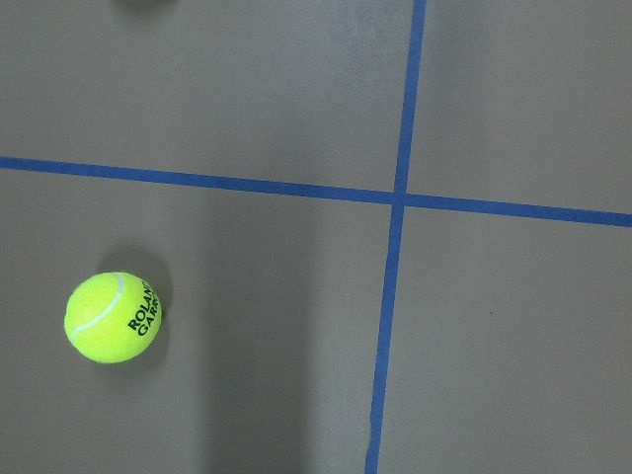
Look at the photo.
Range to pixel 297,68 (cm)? The depth is 37.8 cm.
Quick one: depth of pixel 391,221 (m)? Somewhere near 0.372 m.
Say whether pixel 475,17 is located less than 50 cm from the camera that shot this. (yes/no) yes
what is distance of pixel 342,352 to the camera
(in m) 0.374 m, roughly.
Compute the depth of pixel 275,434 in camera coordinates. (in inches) Roughly 14.9 in.
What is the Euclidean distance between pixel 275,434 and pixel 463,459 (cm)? It comes to 15.4 cm.
